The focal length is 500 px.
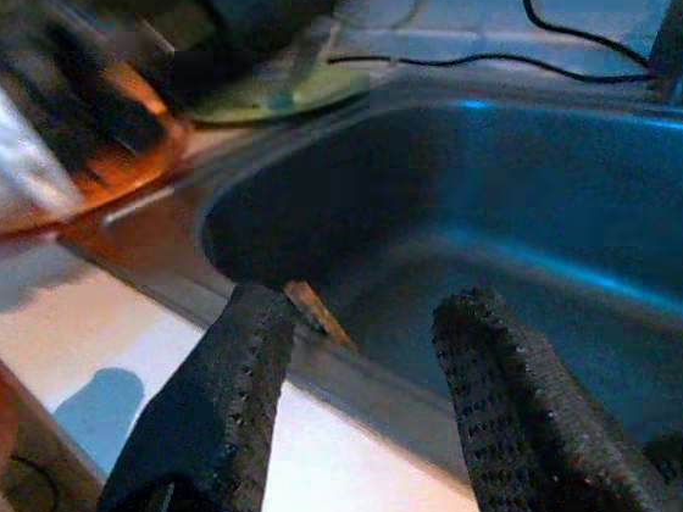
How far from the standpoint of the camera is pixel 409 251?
1.754 feet

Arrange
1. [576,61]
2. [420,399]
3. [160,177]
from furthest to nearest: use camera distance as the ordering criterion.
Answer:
[576,61]
[160,177]
[420,399]

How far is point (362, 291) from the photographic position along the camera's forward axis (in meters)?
0.502

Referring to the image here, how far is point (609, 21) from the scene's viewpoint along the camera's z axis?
1.530 ft

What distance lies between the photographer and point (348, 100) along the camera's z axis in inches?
19.39

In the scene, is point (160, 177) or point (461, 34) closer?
point (160, 177)

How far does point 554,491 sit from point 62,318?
24.4 centimetres

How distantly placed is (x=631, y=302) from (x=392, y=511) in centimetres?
40.6

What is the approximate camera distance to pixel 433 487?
0.151m

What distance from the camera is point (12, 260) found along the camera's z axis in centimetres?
29.0

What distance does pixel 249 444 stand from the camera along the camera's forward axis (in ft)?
0.218

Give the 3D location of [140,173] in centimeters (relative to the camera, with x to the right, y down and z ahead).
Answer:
(-14.2, -5.8, 34.2)

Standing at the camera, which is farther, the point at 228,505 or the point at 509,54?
the point at 509,54

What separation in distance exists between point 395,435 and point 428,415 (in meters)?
0.015

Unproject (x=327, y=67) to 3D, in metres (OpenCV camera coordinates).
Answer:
(-0.016, -0.204, 0.532)

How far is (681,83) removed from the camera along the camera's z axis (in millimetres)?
413

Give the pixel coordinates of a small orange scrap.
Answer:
(315, 310)

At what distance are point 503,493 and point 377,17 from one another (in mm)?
638
